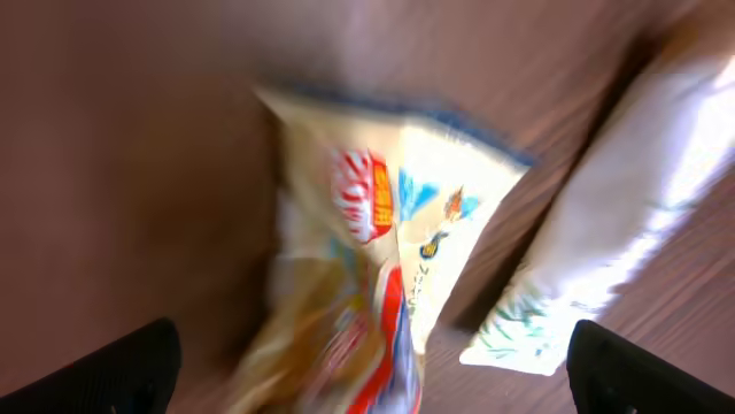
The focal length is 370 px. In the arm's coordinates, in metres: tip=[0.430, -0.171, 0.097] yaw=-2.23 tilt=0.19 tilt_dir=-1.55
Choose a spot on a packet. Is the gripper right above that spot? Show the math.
Packet: at (379, 231)
Going straight down, the gripper lands at: (344, 241)
Gap right in the picture ≈ 0.014 m
Gap up in the picture ≈ 0.005 m
Picture right, in the arm's axes = (cos(yaw), sin(yaw)) = (cos(-2.23), sin(-2.23)) = (-0.612, -0.790)
Picture up, in the arm's axes = (-sin(yaw), cos(yaw)) = (0.790, -0.612)
Move = gap right × picture right + gap up × picture up = 0.014 × (-0.612, -0.790) + 0.005 × (0.790, -0.612) = (-0.005, -0.014) m
New position = tip + move = (0.430, -0.171) + (-0.005, -0.014) = (0.425, -0.185) m
Length of the move = √((-0.005)² + (-0.014)²) = 0.015 m
Lined up (within 0.02 m)? 0.015 < 0.02, so yes
